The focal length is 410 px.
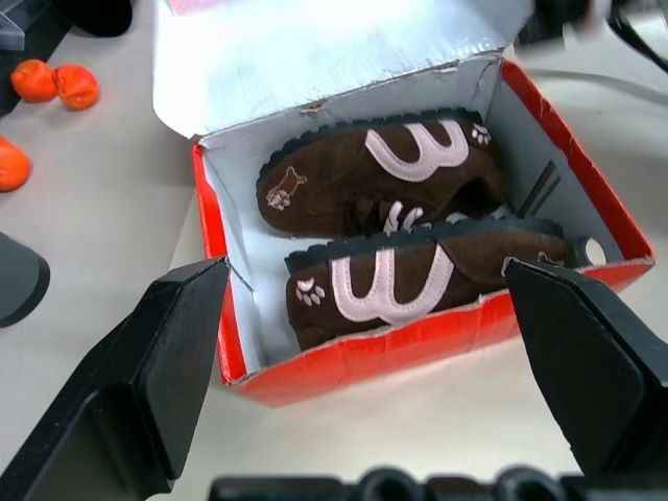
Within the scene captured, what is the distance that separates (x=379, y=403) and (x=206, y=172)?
0.176 m

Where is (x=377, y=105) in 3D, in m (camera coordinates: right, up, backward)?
(0.027, 0.091, -0.257)

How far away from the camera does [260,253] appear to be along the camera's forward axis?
0.294 m

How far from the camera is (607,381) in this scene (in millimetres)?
66

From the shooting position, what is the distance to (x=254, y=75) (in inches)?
10.89

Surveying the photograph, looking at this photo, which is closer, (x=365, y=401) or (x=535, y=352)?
(x=535, y=352)

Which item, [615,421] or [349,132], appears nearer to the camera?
[615,421]

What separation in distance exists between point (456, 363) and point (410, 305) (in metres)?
0.066

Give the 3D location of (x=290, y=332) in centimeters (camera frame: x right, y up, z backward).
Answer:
(-2.8, -5.3, -26.7)

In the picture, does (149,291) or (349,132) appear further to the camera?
(349,132)

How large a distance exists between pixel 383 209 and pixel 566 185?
0.102m

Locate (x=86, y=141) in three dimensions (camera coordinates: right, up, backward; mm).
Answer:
(-229, 101, -376)

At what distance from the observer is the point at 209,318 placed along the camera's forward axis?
89mm

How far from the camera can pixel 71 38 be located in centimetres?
44.7

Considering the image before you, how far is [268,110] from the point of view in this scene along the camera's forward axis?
10.27 inches

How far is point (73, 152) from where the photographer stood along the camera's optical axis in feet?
1.219

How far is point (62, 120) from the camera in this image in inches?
15.44

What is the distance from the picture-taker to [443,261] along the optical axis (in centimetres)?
20.9

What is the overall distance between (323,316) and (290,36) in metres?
0.198

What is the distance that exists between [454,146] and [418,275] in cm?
8.8

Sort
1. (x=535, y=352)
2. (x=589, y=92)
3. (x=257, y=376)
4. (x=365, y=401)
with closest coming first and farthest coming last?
(x=535, y=352)
(x=257, y=376)
(x=365, y=401)
(x=589, y=92)

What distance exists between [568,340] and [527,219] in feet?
0.509

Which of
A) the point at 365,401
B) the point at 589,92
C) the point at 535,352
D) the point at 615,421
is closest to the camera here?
the point at 615,421
